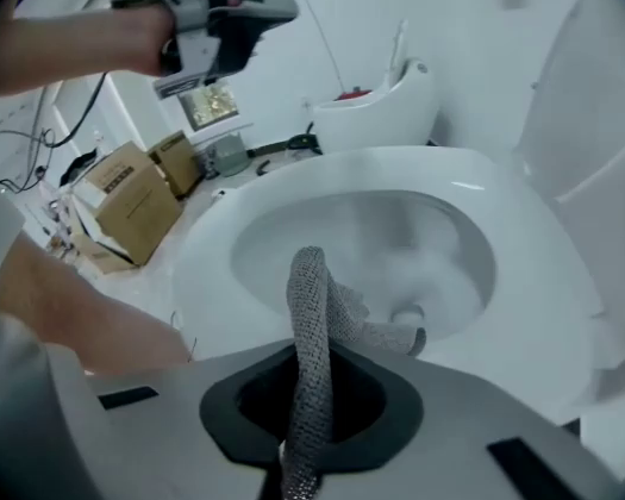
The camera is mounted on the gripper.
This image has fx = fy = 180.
Query: What distance is there between the spot at 182,282 and the spot at 314,239? (Unit: cm) Digits only.
Result: 22
Query: What's the straight distance from the spot at 379,130 over to the spot at 343,176? (Unit: cm) Digits only.
Result: 75
Query: I need to know which of the spot at 262,98 and the spot at 182,282 is farther from the camera.
Result: spot at 262,98
Query: From the viewpoint of this shot, is the spot at 314,239 under 45 centimetres away?
Result: yep
Query: Which one is closer up, the spot at 379,130 or the spot at 270,86?
Result: spot at 379,130
Query: Would you say the spot at 343,176 sits under 54 centimetres away from the camera?
Result: yep
Query: The spot at 468,122 from the spot at 262,98, distance? (Unit: cm) Digits only.
Result: 168
